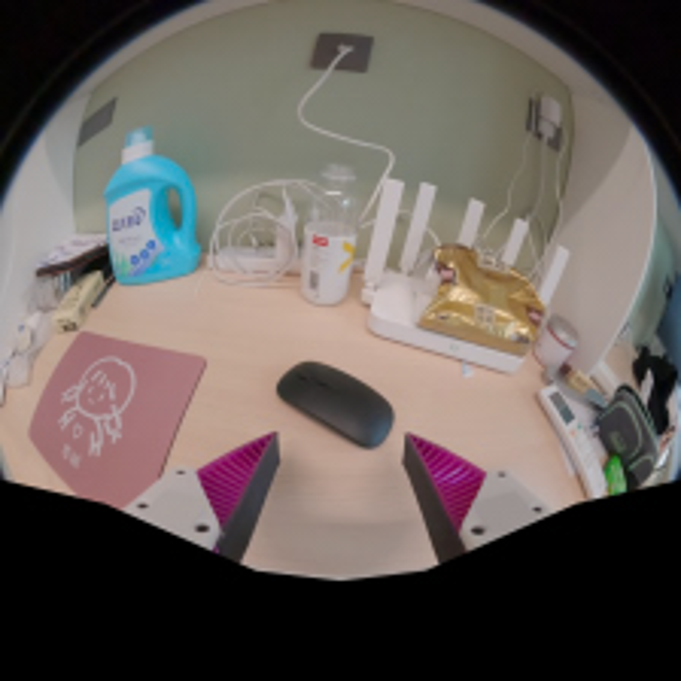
Can you estimate how long the small dark mouse at (329, 396) is, in centimeters? Return JSON. -> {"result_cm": 10.4}
Does a 3.3 centimetres opening suffice to grasp the small dark mouse at (329, 396) across its width? Return JSON. -> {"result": false}
The big blue detergent bottle at (144, 241) or the small dark mouse at (329, 396), which one's closer? Return JSON. -> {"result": "small dark mouse"}
